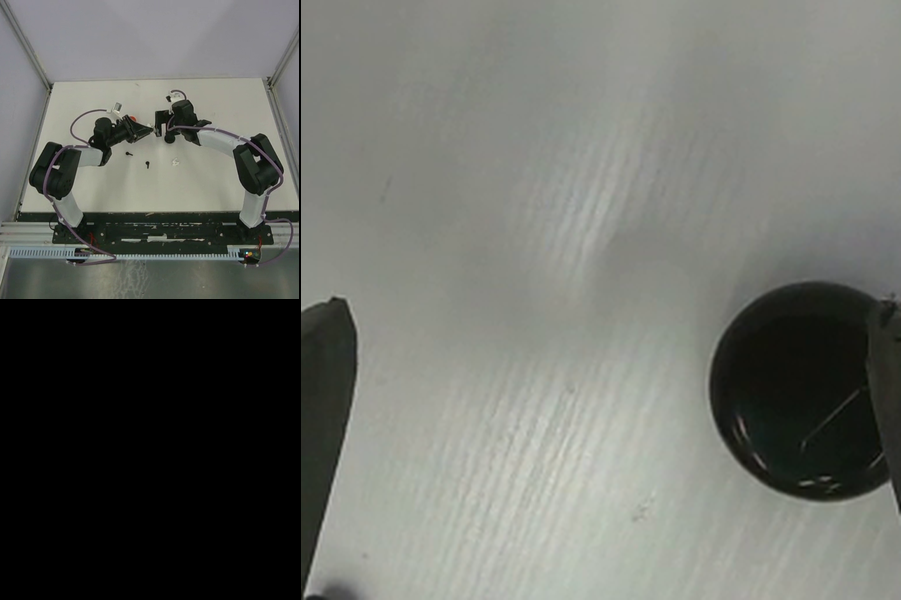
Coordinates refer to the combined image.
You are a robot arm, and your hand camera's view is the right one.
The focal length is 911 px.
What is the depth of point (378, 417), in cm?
25.2
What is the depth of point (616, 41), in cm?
23.1
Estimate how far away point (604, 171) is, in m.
0.233
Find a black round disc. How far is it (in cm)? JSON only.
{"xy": [804, 389], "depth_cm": 19.8}
